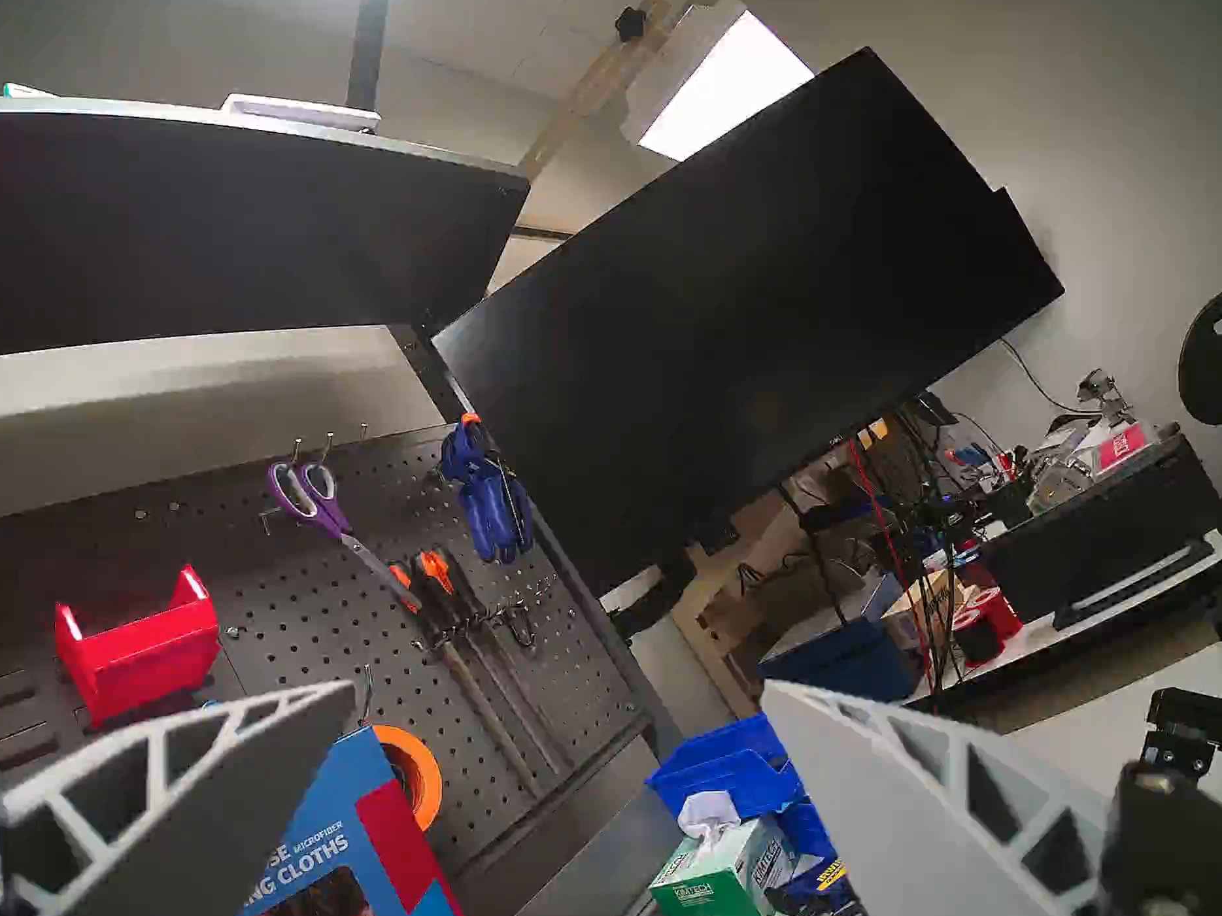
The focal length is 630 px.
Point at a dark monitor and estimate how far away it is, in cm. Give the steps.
Pixel: (822, 262)
Opposite edges: (514, 465), (970, 164)
Apparent size = sqrt((970 - 514)^2 + (465 - 164)^2) = 546 px
Real size ≈ 60.1 cm
Depth = focal length * real size / apparent size = 630 * 60.1 / 546 = 69.3 cm
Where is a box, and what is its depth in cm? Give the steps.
Pixel: (711, 888)
Opposite edges: (656, 902), (795, 862)
Apparent size = sqrt((795 - 656)^2 + (902 - 862)^2) = 145 px
Real size ≈ 16.2 cm
Depth = focal length * real size / apparent size = 630 * 16.2 / 145 = 70.4 cm
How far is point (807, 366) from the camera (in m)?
0.652
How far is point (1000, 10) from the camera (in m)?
1.695
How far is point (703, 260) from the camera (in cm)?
66.8
